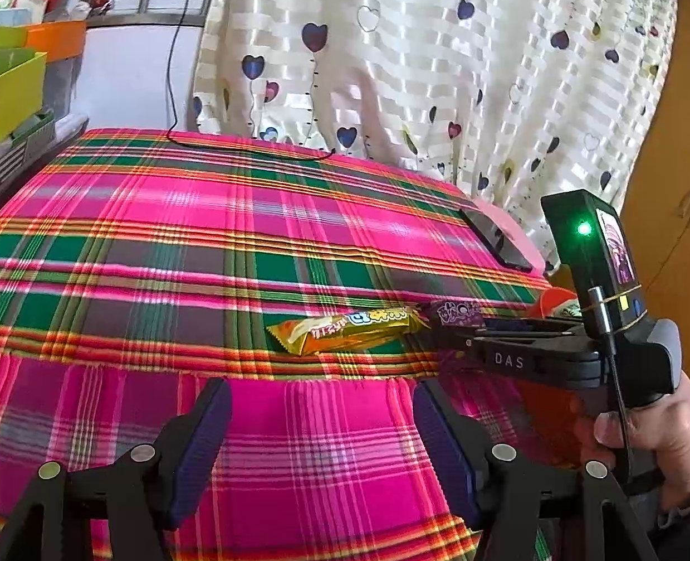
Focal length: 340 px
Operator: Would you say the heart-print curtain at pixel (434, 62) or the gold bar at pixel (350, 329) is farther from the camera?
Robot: the heart-print curtain
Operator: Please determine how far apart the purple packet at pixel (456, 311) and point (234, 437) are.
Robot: 0.204 m
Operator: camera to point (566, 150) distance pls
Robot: 0.799 m
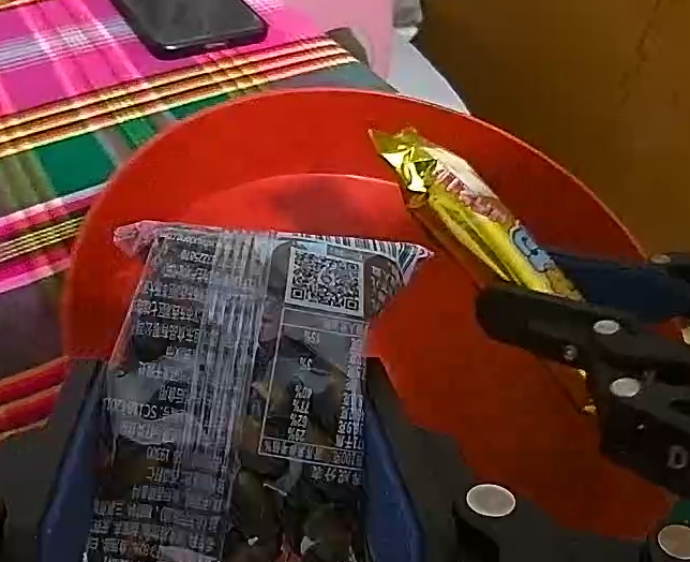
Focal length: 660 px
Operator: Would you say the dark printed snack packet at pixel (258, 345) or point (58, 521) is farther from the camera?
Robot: the dark printed snack packet at pixel (258, 345)
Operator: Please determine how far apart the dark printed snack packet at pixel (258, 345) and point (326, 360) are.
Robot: 0.012 m
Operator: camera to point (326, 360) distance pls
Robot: 0.111 m
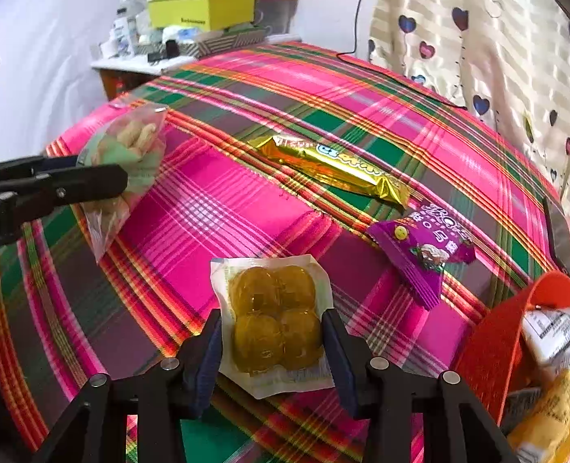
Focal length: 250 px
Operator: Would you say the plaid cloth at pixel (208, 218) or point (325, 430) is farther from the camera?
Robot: the plaid cloth at pixel (208, 218)
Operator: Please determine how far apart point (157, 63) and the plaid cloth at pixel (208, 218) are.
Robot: 0.512 m
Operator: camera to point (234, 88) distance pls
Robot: 0.296 m
